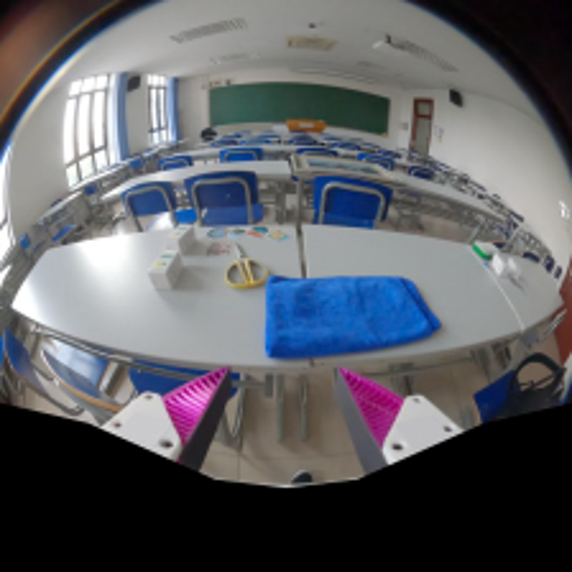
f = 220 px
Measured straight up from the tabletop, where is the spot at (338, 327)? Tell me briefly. Measured up from the tabletop, the spot at (338, 327) is at 2.0 cm.
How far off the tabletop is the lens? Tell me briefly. The lens's height over the tabletop is 27.9 cm.
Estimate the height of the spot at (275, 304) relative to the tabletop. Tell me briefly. Measured up from the tabletop, the spot at (275, 304) is at 2.4 cm.
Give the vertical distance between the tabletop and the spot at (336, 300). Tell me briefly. Relative to the tabletop, the height of the spot at (336, 300) is 1.8 cm.
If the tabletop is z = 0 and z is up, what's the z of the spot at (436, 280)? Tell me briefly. Measured up from the tabletop, the spot at (436, 280) is at 0.0 cm.
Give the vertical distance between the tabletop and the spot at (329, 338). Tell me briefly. Relative to the tabletop, the height of the spot at (329, 338) is 2.2 cm.
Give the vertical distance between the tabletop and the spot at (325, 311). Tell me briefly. Measured up from the tabletop, the spot at (325, 311) is at 1.8 cm.
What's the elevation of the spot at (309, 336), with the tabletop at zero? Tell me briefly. Relative to the tabletop, the height of the spot at (309, 336) is 2.3 cm.
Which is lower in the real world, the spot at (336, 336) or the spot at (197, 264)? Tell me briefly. Of the spot at (336, 336) and the spot at (197, 264), the spot at (197, 264) is lower.
